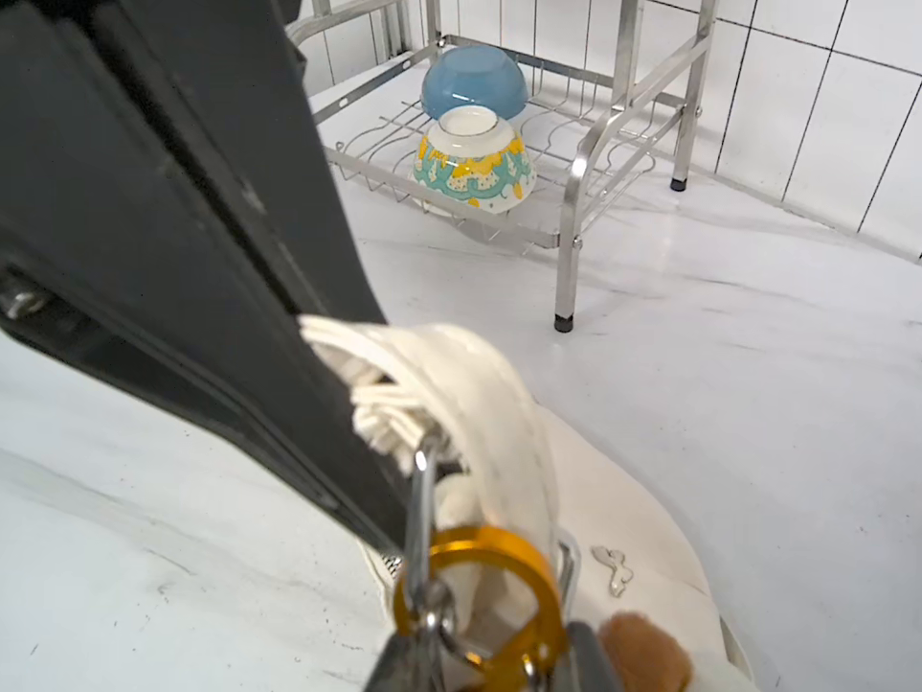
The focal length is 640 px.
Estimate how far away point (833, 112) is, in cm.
59.1
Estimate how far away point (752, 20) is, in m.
0.605
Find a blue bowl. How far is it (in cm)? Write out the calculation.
Location: (474, 73)
Edges: (423, 81), (526, 82)
Size in the image = sqrt((526 - 423)^2 + (82 - 81)^2) = 103 px
Physical size ≈ 10.4 cm
Distance = focal length * physical size / size in the image = 640 * 10.4 / 103 = 64.6 cm
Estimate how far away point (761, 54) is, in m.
0.613
